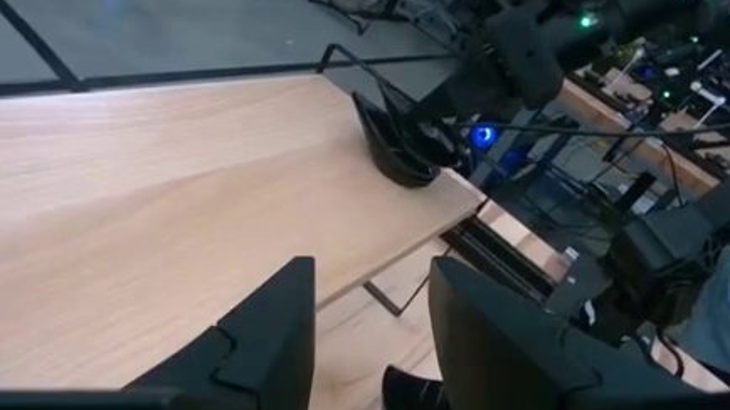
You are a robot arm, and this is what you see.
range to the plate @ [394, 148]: 42.7 cm.
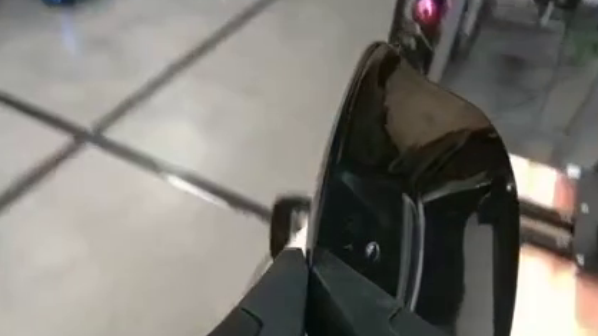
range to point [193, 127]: 227.7 cm.
